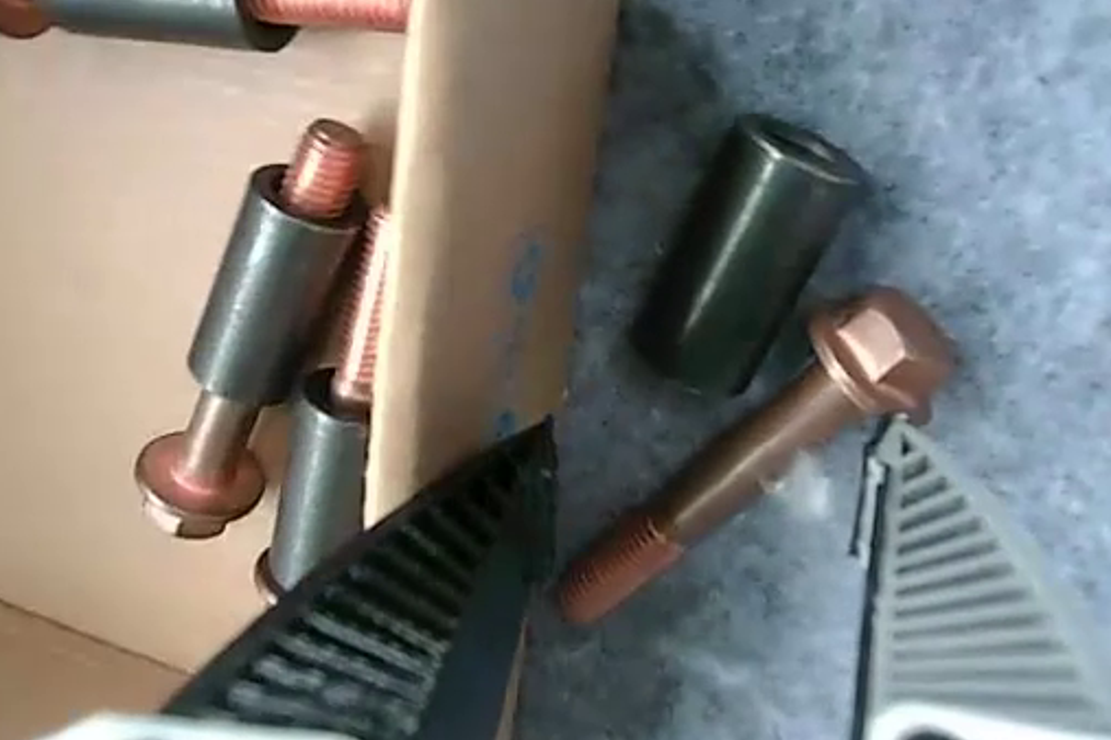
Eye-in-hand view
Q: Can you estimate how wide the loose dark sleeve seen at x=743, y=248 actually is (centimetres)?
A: 1.8 centimetres
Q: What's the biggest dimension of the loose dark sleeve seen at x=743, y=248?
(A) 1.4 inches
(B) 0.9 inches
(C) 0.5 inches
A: A
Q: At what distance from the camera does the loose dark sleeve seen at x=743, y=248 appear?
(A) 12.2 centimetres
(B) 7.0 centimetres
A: A
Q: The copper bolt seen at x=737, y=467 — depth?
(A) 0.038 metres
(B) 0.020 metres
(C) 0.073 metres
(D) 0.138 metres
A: D
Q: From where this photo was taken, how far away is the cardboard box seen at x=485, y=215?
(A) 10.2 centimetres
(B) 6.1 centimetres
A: A
